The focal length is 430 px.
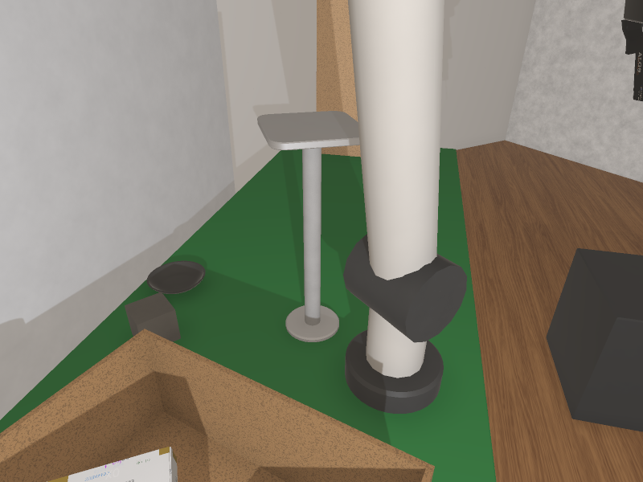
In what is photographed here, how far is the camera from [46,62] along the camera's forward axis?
0.77 metres

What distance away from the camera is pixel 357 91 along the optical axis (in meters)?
0.35

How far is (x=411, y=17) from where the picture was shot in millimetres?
291

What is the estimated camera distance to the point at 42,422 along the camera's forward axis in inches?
13.96

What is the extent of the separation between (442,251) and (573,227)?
193.3cm

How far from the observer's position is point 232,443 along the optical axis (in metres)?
0.44

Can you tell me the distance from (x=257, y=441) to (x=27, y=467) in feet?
0.62

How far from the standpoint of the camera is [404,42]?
0.982 ft

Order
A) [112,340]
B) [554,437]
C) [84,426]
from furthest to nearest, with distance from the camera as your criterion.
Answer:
[554,437] → [112,340] → [84,426]

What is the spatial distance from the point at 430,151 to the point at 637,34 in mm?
491

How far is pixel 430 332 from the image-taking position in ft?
1.48

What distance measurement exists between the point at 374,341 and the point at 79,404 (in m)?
0.30

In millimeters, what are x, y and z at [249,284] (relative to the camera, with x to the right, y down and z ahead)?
(-119, 73, 712)

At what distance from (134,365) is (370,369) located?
0.26 m

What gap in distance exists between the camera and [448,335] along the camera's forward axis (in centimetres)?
60.8

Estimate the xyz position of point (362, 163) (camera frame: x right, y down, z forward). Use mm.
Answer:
(37, -69, 382)

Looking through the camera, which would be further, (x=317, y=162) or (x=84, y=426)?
(x=317, y=162)

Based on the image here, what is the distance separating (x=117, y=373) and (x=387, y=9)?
1.285 feet

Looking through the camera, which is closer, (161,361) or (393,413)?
(161,361)

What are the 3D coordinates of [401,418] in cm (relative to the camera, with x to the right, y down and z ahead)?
(9.1, 20.2, 48.6)

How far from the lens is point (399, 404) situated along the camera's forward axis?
0.48m

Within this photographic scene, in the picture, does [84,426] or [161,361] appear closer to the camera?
[84,426]

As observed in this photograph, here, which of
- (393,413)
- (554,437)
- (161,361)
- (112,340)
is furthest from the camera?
(554,437)
